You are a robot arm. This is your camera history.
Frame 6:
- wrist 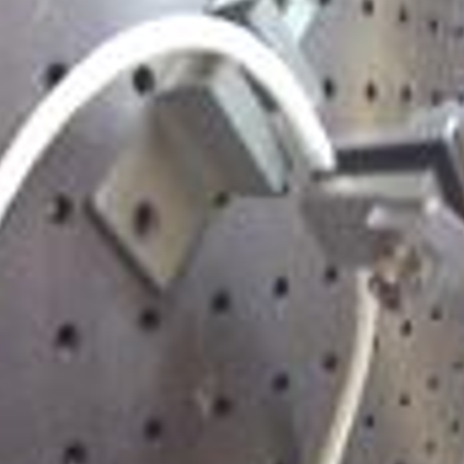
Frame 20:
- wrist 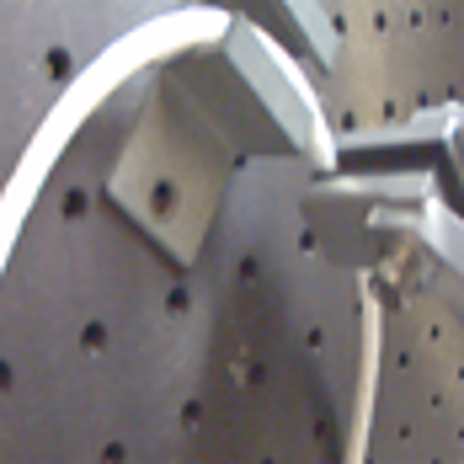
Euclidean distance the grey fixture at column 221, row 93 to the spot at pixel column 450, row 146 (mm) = 52
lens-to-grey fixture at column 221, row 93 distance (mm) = 128
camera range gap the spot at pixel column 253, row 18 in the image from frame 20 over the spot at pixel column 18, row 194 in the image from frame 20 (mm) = 38
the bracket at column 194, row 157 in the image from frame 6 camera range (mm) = 151
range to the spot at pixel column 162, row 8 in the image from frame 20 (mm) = 136
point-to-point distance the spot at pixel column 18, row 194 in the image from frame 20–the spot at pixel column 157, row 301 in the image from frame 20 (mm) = 47
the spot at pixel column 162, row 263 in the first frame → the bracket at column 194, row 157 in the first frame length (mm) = 23
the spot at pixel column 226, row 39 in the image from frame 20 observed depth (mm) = 114
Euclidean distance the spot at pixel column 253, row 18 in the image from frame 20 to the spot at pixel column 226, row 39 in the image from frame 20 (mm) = 29
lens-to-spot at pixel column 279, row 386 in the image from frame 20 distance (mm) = 169
